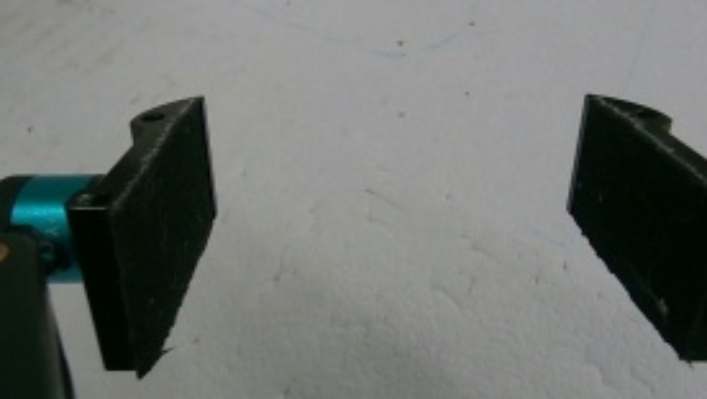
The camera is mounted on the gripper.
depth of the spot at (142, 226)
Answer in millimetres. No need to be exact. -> 82 millimeters
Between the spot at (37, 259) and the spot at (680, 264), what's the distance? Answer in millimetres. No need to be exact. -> 92 millimeters
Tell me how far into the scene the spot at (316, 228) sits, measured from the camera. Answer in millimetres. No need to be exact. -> 175 millimeters
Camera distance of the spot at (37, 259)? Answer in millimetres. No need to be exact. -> 71 millimeters
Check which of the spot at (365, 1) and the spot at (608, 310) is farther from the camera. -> the spot at (365, 1)
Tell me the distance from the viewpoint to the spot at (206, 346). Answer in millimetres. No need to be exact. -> 152 millimeters
